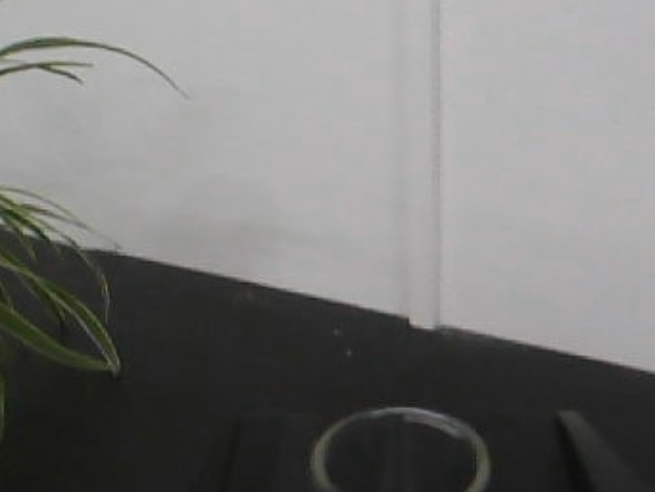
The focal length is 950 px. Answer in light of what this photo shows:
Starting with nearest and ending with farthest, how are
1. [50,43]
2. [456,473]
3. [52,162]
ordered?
1. [456,473]
2. [50,43]
3. [52,162]

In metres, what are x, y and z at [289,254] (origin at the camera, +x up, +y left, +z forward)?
(-0.009, 0.040, 0.982)

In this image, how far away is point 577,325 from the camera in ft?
2.729

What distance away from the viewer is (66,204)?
1.138 meters

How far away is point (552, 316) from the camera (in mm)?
842

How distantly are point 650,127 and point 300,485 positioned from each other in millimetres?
689

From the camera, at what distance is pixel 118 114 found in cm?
103.6

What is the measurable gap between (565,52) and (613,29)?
0.140ft

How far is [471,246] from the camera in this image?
85.9 cm

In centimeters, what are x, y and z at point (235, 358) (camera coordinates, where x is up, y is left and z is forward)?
(-10.2, 8.3, 87.2)

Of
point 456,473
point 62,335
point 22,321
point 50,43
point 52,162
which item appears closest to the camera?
point 456,473

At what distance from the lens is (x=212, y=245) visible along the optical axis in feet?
3.398

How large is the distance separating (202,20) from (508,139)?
32.7 cm

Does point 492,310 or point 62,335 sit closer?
point 492,310

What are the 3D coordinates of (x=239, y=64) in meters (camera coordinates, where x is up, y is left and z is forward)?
(0.176, 0.085, 0.923)

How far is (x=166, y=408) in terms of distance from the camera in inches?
31.64

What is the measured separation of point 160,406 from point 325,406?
13.8cm

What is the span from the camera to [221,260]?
1.039 metres

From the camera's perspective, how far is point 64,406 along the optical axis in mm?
816

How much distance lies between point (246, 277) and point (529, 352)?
327 mm

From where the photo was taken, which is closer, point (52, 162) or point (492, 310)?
point (492, 310)

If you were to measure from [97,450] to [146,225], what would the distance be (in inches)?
14.74

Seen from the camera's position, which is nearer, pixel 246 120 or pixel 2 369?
pixel 2 369
